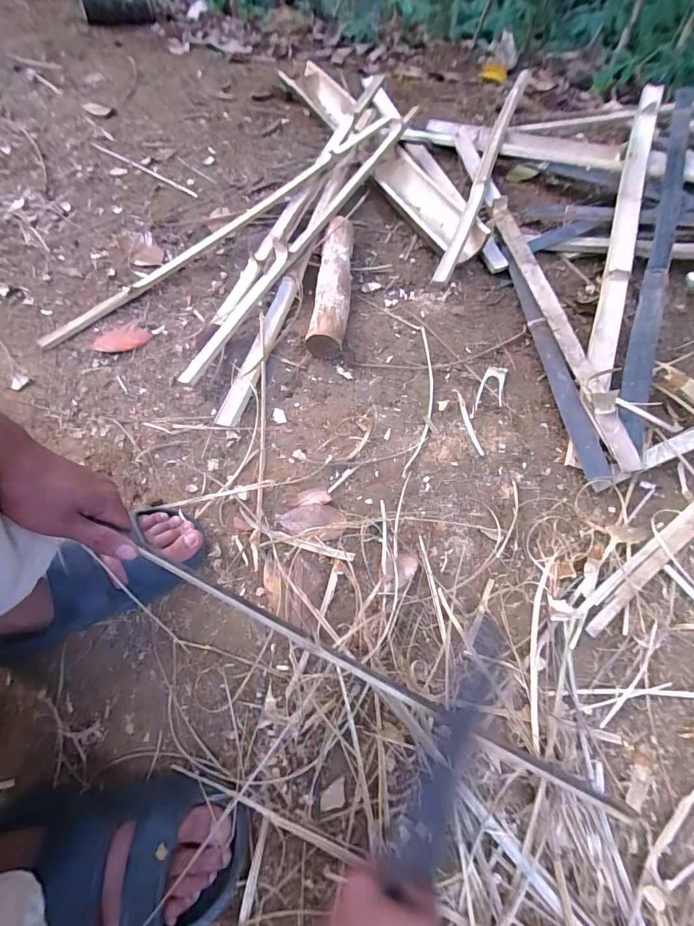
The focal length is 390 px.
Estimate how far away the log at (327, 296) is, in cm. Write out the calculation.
Endpoints: (346, 218), (320, 358)
Actual size ≈ 26.4 cm
Size in the image = √((346 - 320)² + (358 - 218)²) = 142 px
Depth = focal length · actual size / size in the image = 390 · 26.4 / 142 = 72.5 cm
